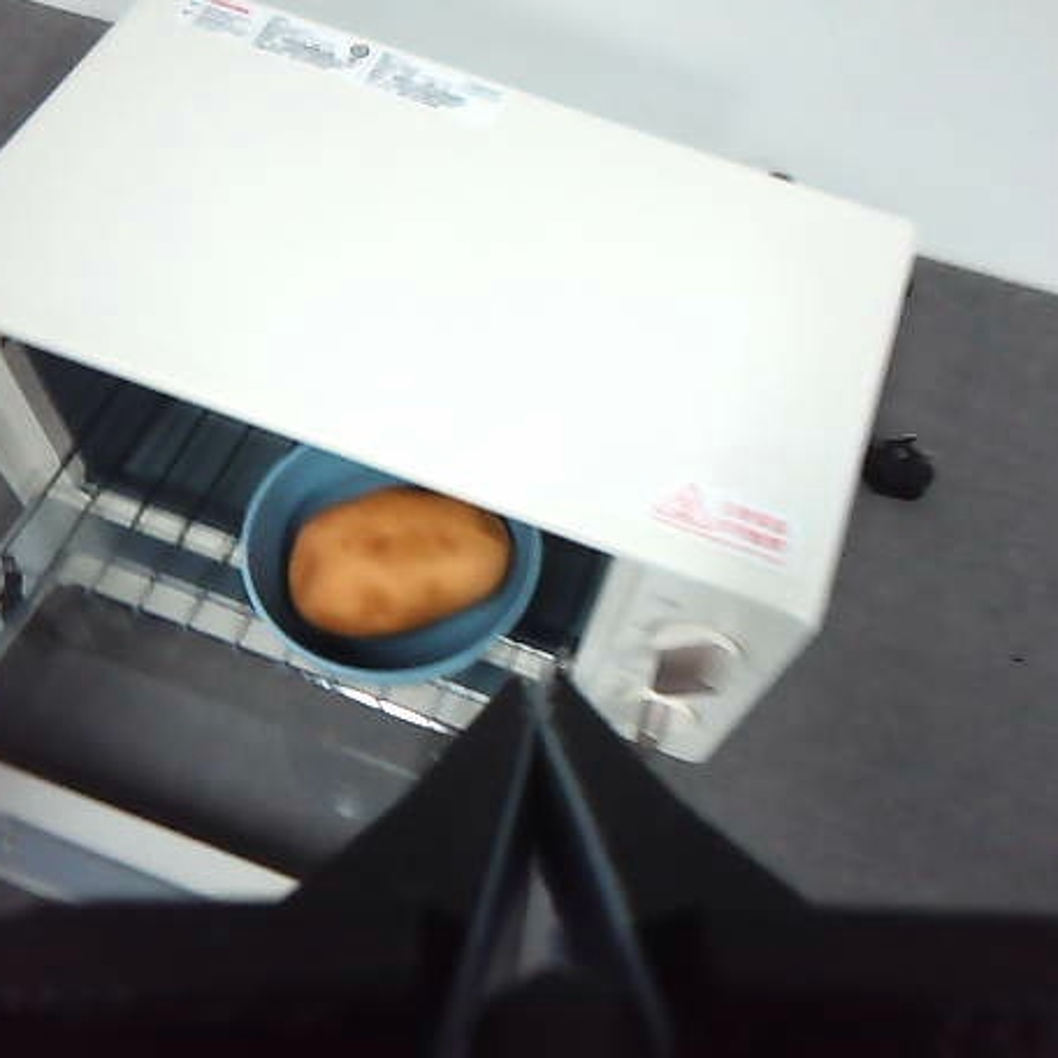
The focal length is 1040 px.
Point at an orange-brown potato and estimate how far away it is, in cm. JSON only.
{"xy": [400, 558], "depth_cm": 40.8}
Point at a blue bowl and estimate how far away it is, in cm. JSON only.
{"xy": [312, 479], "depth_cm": 42.7}
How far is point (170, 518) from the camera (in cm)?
51.6
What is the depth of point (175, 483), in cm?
51.1
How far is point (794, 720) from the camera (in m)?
0.554
